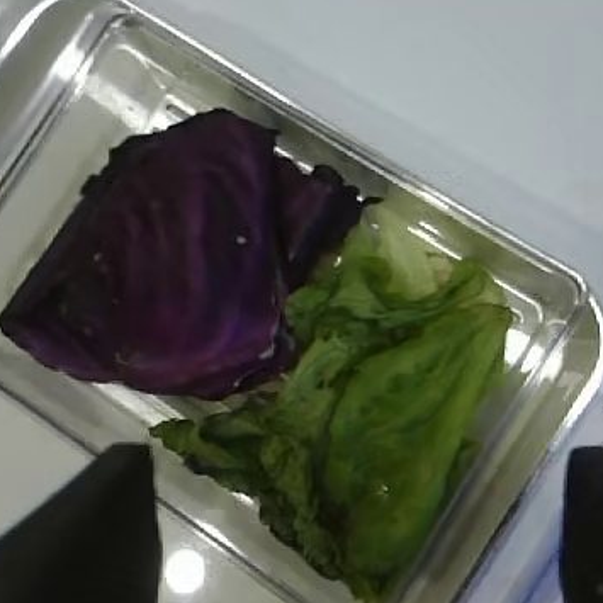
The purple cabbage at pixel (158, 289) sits 18.1 centimetres from the gripper's fingertips.
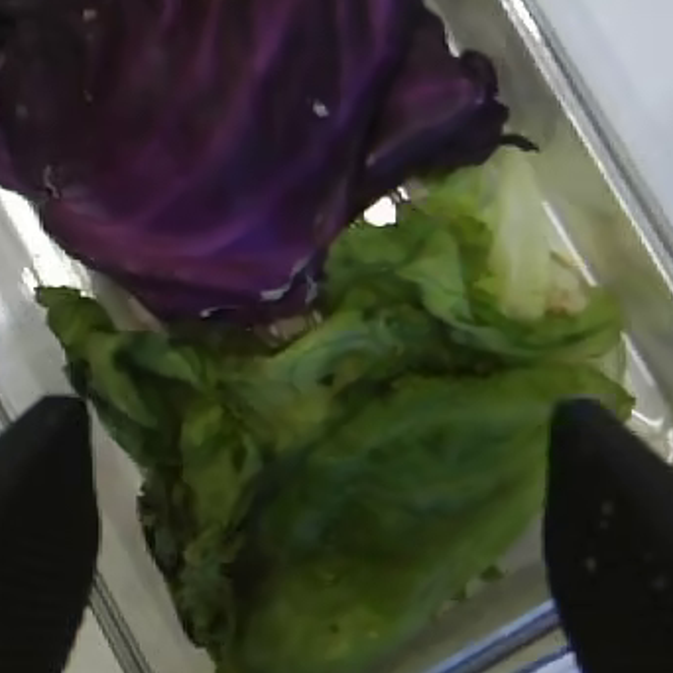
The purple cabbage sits 10.2 centimetres from the gripper's fingertips.
